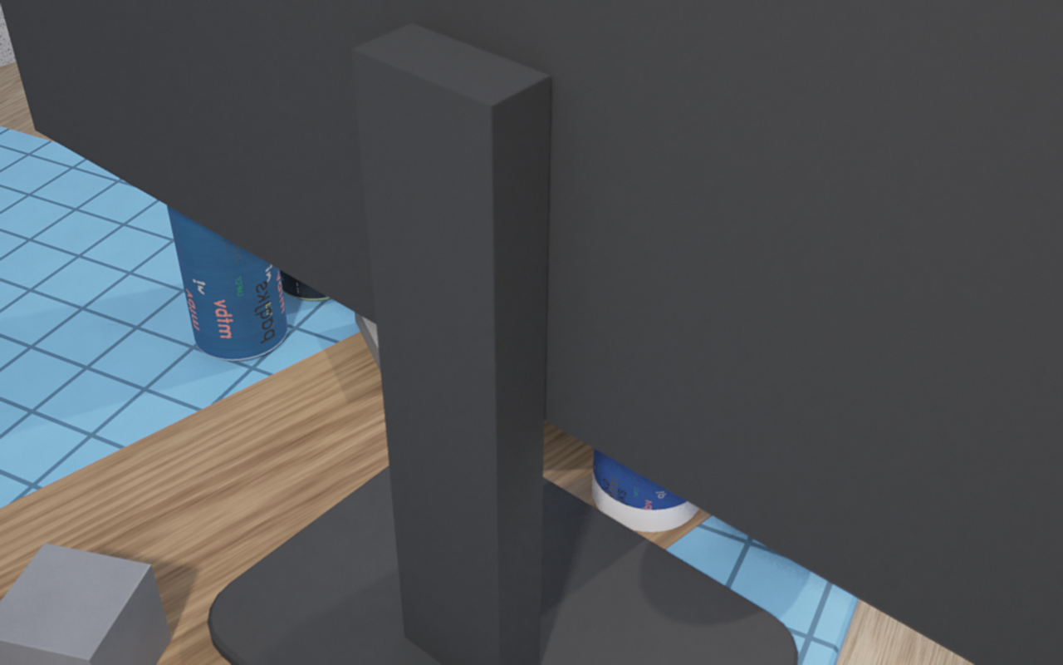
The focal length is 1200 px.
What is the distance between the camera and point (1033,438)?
29.1 cm
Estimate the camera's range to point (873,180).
28.6 cm
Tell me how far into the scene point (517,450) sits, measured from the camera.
41.1 cm
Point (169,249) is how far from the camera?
76.9 cm
